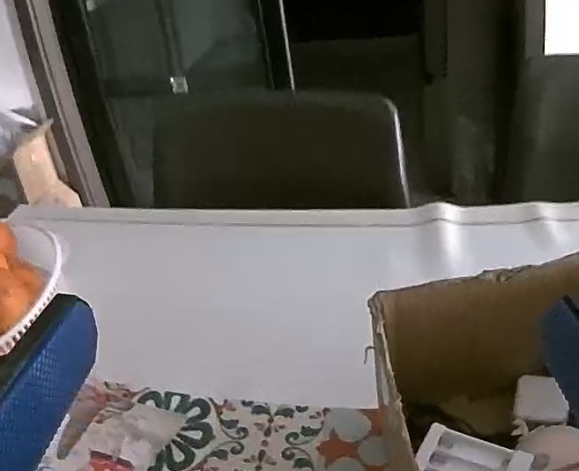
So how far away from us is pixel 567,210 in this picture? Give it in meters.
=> Around 0.608 meters.
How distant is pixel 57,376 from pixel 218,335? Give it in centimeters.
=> Around 45.6 centimeters.
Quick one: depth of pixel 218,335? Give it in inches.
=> Around 21.5 inches.
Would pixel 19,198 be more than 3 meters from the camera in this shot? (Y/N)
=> N.
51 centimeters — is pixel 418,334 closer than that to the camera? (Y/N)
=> Y.
